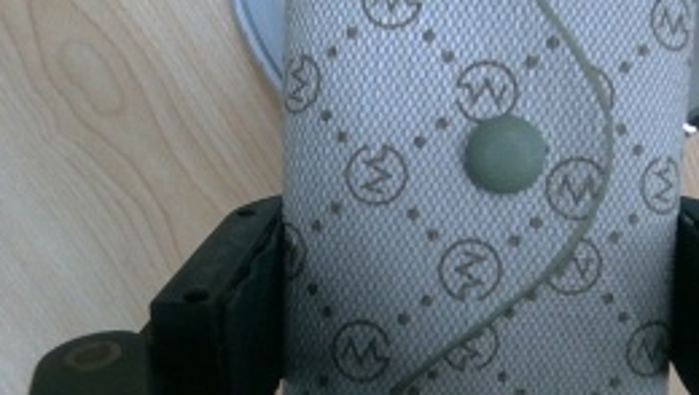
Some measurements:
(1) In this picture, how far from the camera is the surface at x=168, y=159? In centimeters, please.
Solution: 19.9 centimeters
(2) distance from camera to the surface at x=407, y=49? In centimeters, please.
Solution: 7.7 centimeters
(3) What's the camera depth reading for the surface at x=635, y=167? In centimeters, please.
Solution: 7.5 centimeters
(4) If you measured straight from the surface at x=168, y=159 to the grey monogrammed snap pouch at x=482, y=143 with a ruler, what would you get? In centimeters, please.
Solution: 14.4 centimeters
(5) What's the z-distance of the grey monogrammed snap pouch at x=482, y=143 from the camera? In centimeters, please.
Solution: 7.6 centimeters
